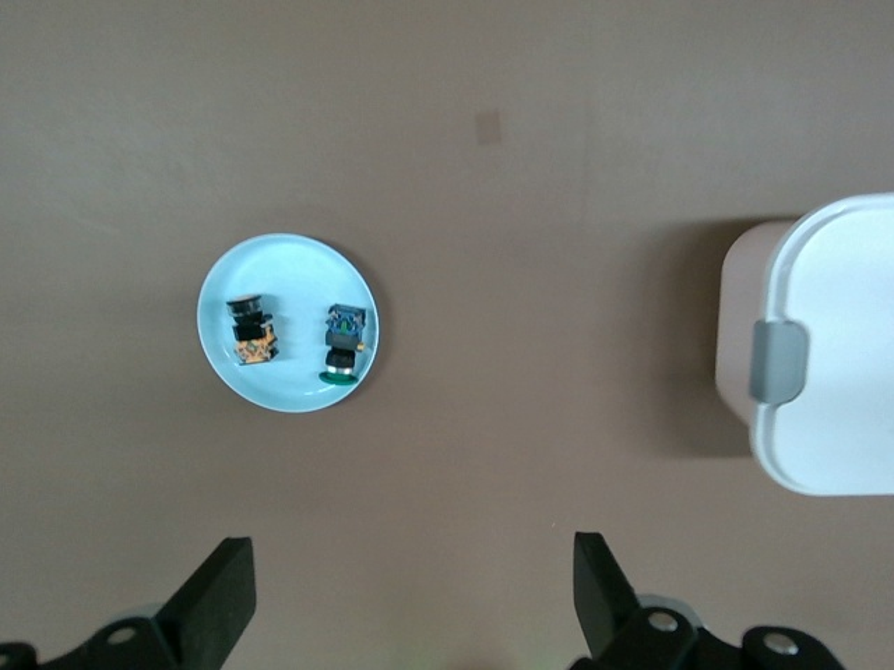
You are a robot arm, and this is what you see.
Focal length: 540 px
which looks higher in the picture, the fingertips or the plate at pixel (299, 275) The plate at pixel (299, 275).
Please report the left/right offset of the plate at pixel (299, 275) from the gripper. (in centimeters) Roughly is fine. Left: 15 centimeters.
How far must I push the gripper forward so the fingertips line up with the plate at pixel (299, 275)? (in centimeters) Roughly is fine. 40 centimeters.
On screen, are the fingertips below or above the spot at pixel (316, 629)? Above.
